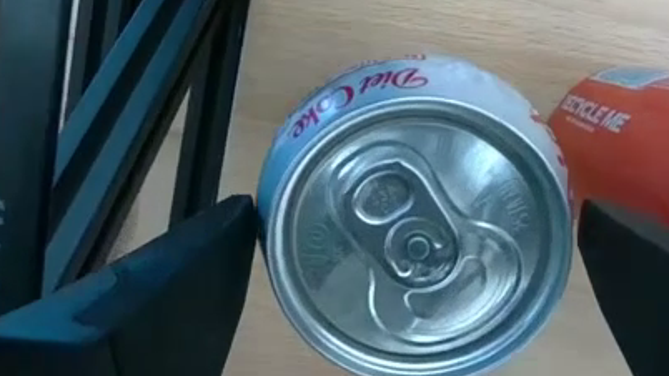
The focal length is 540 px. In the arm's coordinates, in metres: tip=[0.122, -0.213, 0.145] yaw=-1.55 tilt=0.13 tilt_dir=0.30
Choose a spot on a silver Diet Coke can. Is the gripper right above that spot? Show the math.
Silver Diet Coke can: pixel (413, 215)
Going straight down, the gripper lands at: (419, 219)
Gap right in the picture ≈ -0.002 m
Gap up in the picture ≈ 0.005 m
Picture right, in the arm's axes = (cos(yaw), sin(yaw)) = (cos(-1.55), sin(-1.55)) = (0.021, -1.000)
Picture up, in the arm's axes = (-sin(yaw), cos(yaw)) = (1.000, 0.021)
Move = gap right × picture right + gap up × picture up = -0.002 × (0.021, -1.000) + 0.005 × (1.000, 0.021) = (0.005, 0.002) m
Target = tip + move = (0.122, -0.213) + (0.005, 0.002) = (0.127, -0.211) m
Length of the move = √(0.005² + 0.002²) = 0.005 m
Lined up (within 0.02 m)? 0.005 < 0.02, so yes
